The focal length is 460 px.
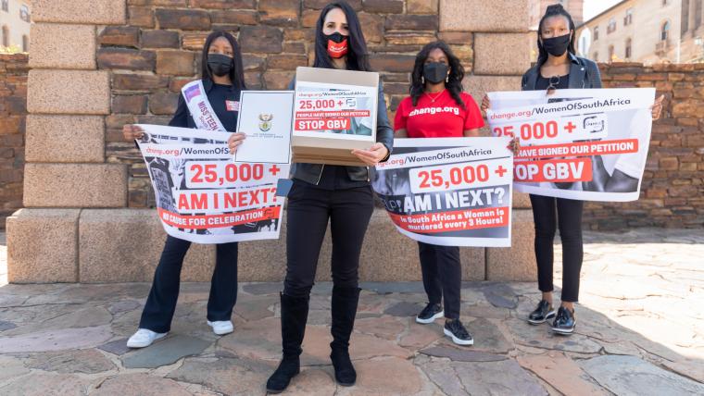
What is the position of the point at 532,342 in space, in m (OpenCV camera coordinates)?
(1.14, 0.91, 2.90)

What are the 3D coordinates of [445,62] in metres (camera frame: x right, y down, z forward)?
(0.60, -0.88, 2.98)

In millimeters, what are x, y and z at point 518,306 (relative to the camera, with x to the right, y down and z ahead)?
(1300, 851, 3592)

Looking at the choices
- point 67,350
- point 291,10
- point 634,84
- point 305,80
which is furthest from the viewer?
point 634,84

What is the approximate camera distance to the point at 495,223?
121 inches

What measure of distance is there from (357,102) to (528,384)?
168cm

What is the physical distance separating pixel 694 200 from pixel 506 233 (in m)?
7.05

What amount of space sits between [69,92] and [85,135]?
41cm

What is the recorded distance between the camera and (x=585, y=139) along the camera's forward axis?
10.3ft

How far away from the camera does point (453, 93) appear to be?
3.03m

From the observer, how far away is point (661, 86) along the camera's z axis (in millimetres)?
7777

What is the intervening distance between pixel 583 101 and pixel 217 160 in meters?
2.48

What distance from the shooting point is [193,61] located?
4211 mm

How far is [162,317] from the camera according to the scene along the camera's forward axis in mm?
2852

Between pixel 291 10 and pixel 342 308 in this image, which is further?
pixel 291 10

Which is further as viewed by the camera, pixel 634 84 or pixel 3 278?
pixel 634 84

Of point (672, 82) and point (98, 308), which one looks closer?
point (98, 308)

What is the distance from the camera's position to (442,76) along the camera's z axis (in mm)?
2961

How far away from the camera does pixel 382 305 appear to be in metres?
3.62

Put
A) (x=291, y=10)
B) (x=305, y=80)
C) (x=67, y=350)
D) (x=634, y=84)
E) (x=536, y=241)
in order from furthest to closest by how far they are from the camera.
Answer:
(x=634, y=84)
(x=291, y=10)
(x=536, y=241)
(x=67, y=350)
(x=305, y=80)

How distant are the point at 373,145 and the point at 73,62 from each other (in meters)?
3.45

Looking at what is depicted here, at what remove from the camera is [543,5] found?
32656 millimetres

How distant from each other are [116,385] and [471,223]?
226cm
